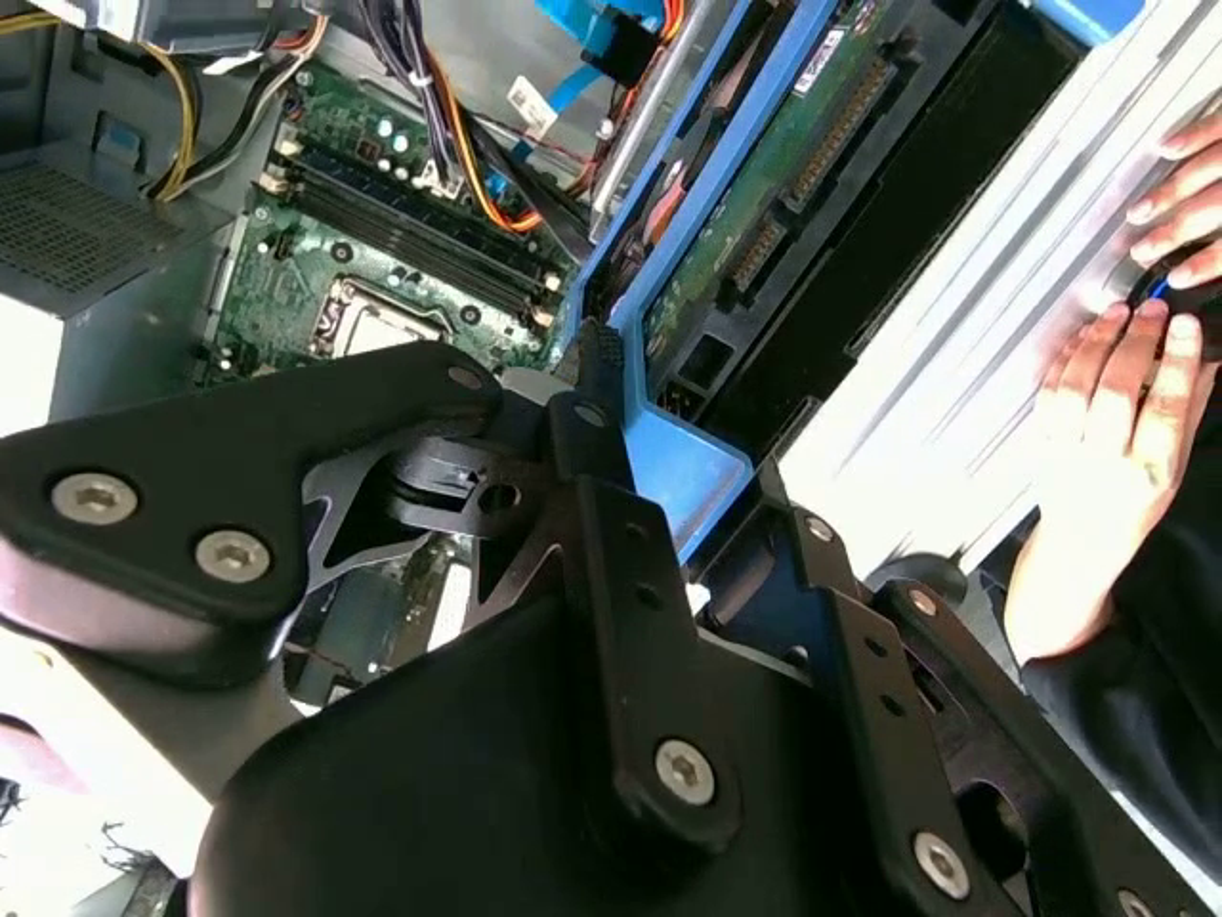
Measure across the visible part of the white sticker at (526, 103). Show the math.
True size ~ 2.5 cm
Opposite edges: (511, 84), (547, 130)
Apparent size = sqrt((547 - 511)**2 + (130 - 84)**2) = 58 px
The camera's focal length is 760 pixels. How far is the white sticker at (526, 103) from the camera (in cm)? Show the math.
Depth = focal length * true size / apparent size = 760 * 2.5 / 58 = 32.8 cm
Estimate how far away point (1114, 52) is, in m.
0.374
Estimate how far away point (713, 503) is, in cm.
13.7
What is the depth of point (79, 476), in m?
0.068
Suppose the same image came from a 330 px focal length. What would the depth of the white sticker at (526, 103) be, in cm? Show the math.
Depth = focal length * true size / apparent size = 330 * 2.5 / 58 = 14.2 cm
